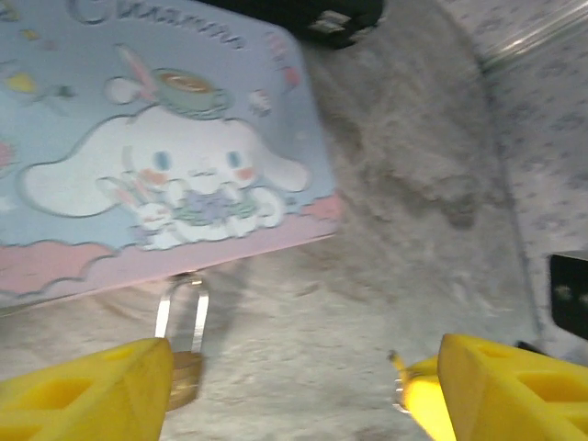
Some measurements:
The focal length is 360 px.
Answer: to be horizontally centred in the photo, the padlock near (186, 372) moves right.
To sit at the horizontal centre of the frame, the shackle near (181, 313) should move right.
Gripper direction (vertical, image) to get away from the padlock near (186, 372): up.
